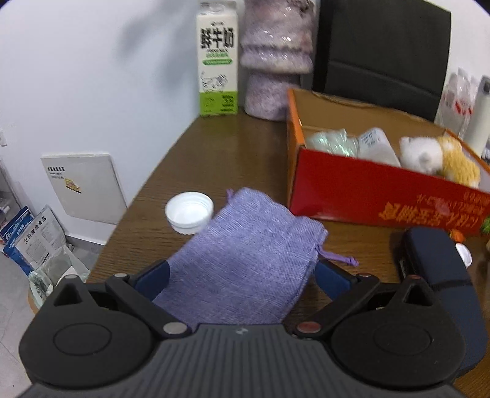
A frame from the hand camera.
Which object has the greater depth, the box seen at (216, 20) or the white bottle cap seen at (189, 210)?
The box lies farther out.
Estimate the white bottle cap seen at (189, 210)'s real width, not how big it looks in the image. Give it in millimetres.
42 millimetres wide.
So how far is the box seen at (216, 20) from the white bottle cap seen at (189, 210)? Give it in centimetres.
That's roughly 34.0 centimetres.
